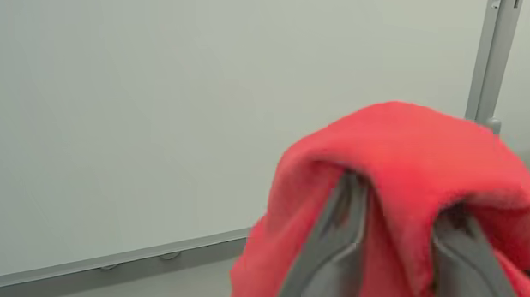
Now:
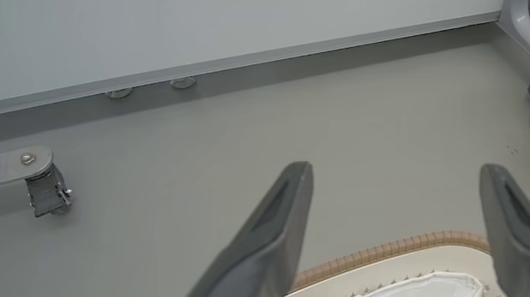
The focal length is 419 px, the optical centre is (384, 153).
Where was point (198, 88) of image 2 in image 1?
[182, 259]
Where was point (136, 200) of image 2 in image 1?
out of view
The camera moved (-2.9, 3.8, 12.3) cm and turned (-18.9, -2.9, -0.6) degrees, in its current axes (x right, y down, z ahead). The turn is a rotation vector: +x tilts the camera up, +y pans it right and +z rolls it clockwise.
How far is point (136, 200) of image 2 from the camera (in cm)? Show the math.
In image 1: out of view, so can't triangulate
Depth ≈ 52.5 cm
